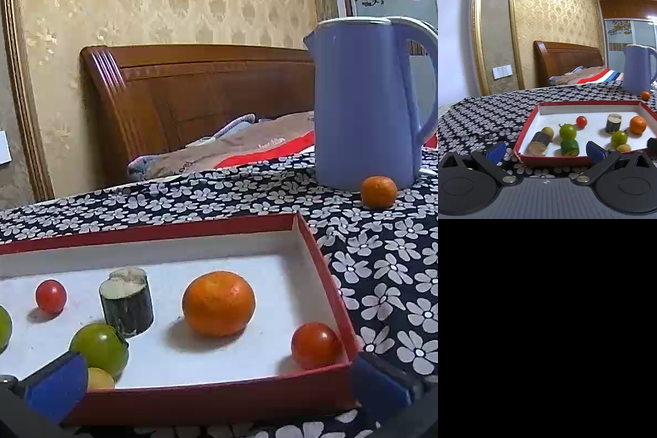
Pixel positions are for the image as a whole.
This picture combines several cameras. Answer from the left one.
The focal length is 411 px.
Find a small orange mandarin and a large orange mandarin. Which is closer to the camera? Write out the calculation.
Small orange mandarin: pixel (379, 191), depth ≈ 43.5 cm
Large orange mandarin: pixel (218, 302), depth ≈ 24.2 cm
Comparison: 24.2 < 43.5
Closer to the camera: large orange mandarin
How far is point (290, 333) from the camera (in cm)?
25.1
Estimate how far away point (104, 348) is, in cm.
21.5
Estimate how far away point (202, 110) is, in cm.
154.8
